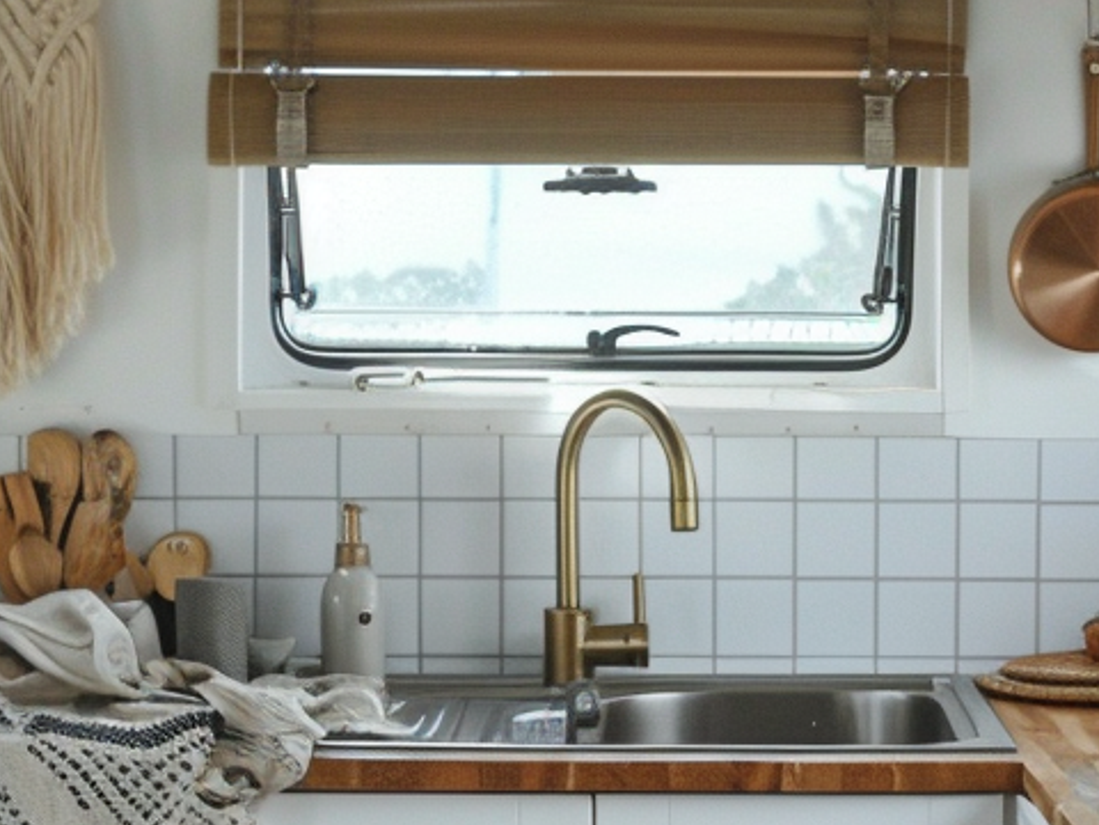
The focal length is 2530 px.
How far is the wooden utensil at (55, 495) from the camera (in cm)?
341.6
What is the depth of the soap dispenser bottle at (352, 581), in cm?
328.1
